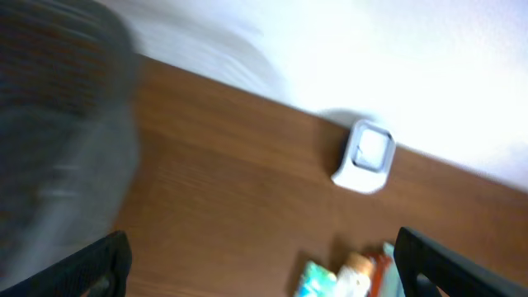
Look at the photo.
how far ahead of the gripper tips is the grey basket @ <70, 153> along its axis -> approximately 11.2 centimetres
To center the gripper on the grey basket @ <70, 153>, go left or right? -> left
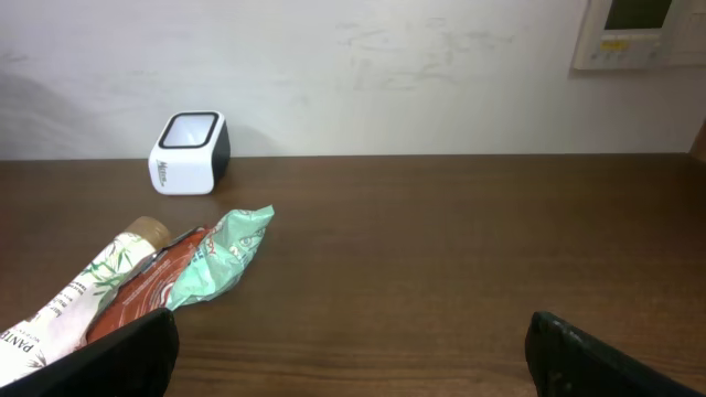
how far ahead of the gripper tips is the teal packet @ <226, 248> along its axis -> approximately 20.6 centimetres
To center the gripper on the teal packet @ <226, 248>, go left or right? -> left
